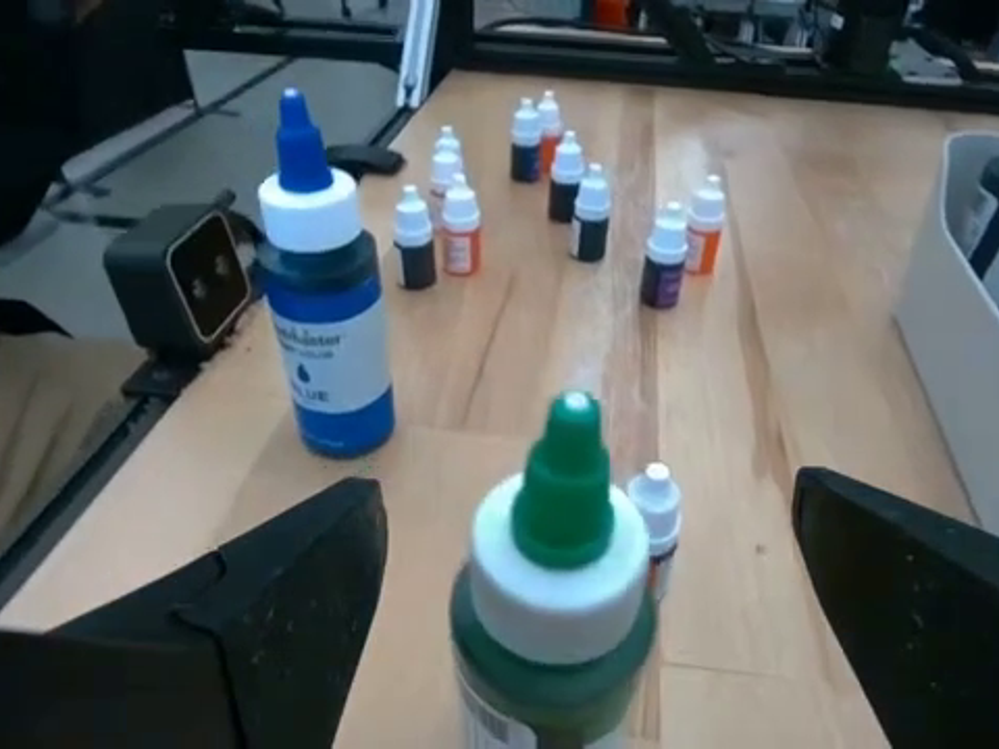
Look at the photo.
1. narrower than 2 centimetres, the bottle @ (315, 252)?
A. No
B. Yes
A. No
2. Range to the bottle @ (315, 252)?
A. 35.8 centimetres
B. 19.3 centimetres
B. 19.3 centimetres
